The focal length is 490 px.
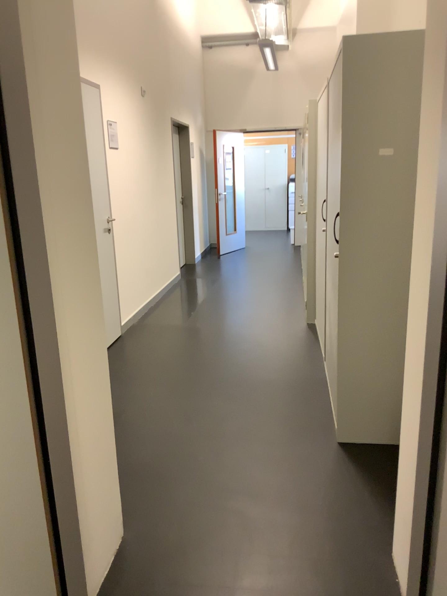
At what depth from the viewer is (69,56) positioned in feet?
4.53

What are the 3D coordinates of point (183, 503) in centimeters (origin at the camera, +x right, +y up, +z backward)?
(-16, -88, -206)

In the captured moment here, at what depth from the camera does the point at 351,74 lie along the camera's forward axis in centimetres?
211

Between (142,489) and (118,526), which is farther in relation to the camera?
(142,489)

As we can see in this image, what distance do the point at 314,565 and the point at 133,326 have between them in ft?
10.0

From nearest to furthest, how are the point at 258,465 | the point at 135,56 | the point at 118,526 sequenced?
the point at 118,526, the point at 258,465, the point at 135,56

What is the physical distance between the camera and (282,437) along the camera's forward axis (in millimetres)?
2555

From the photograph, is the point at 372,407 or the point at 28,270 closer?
the point at 28,270

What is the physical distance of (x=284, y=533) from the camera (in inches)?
73.7

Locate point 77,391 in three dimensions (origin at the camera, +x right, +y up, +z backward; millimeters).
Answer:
(-446, -305, -1512)

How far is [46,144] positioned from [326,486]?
1754mm

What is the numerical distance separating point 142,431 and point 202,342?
1.43 m

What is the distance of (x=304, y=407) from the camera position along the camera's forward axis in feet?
9.43

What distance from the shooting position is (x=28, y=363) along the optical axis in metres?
1.10

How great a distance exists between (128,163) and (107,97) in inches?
24.3

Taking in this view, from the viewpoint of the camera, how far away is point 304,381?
3.22m

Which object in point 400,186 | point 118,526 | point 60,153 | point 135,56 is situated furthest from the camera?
point 135,56

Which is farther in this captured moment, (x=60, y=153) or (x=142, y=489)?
(x=142, y=489)

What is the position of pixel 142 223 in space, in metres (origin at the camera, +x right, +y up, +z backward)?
(-0.79, 0.66, -4.82)

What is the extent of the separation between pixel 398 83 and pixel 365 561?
73.3 inches

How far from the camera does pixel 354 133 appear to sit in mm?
2162

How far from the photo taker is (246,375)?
11.0ft

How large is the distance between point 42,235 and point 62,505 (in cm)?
70
